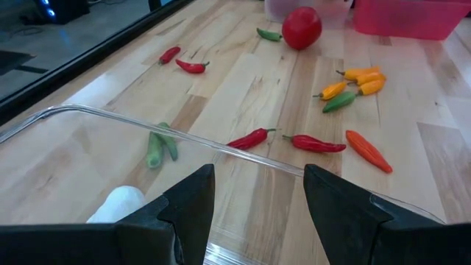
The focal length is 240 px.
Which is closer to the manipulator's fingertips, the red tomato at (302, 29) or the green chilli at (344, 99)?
green chilli
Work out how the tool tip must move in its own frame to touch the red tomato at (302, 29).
3.9 inches to the right; 3.4 inches up; 13.7 inches forward
